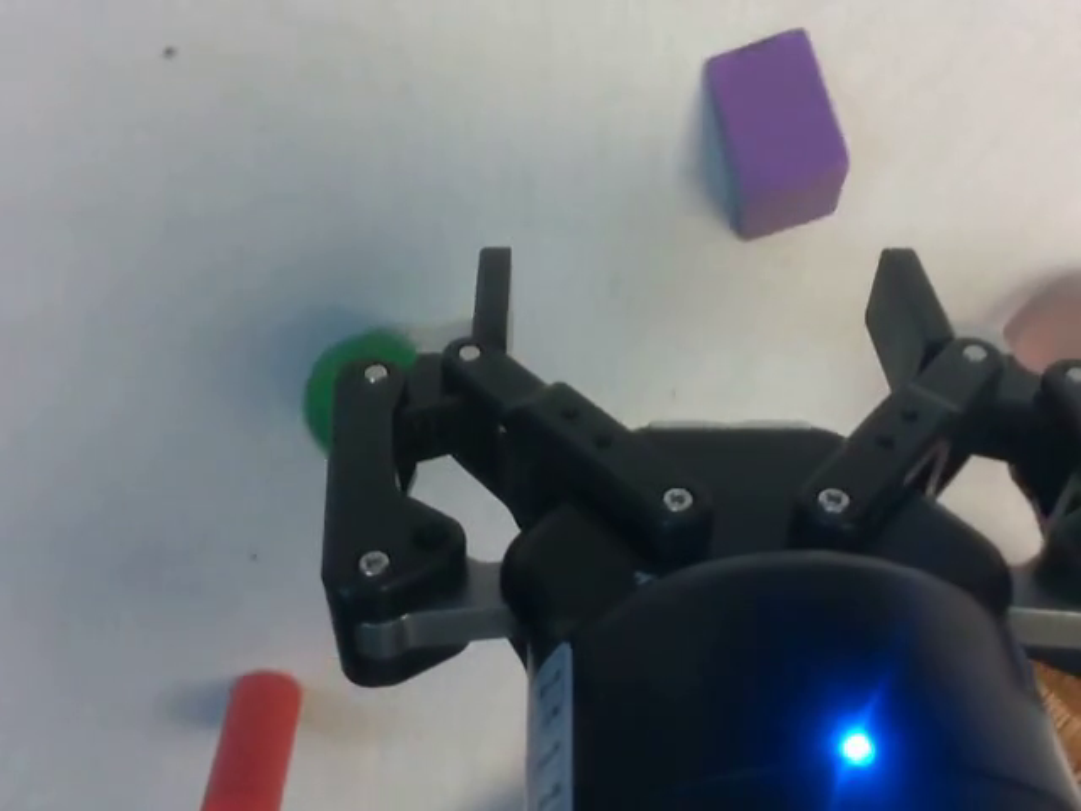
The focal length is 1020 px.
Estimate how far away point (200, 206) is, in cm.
30.5
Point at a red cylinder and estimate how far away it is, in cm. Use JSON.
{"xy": [249, 745], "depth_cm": 39.8}
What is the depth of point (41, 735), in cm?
44.5
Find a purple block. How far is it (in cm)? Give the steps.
Position in the image: (772, 129)
Opposite edges: (758, 42), (798, 224)
Span in the image = √((798 − 758)² + (224 − 42)²) = 186 px
True span ≈ 5.4 cm
Depth = focal length × true span / span in the image = 1020 × 5.4 / 186 = 29.6 cm
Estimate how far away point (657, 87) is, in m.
0.290
